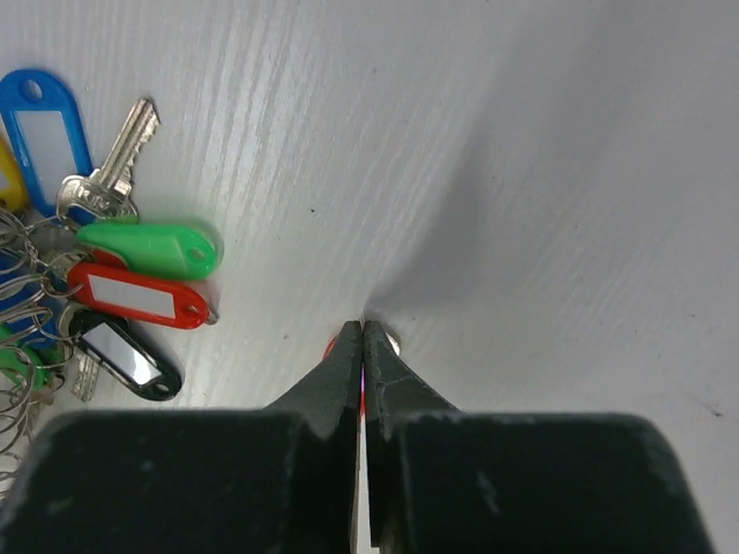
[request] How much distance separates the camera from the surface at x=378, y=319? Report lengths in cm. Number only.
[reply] 15.9
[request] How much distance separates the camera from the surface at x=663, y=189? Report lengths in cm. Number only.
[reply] 13.1
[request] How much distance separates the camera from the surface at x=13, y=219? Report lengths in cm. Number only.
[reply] 14.1
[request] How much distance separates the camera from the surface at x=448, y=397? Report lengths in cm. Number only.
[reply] 17.1
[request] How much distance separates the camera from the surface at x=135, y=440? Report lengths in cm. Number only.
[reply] 3.2
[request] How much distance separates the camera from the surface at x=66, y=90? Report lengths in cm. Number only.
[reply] 13.5
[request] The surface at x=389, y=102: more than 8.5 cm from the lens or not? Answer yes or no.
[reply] yes
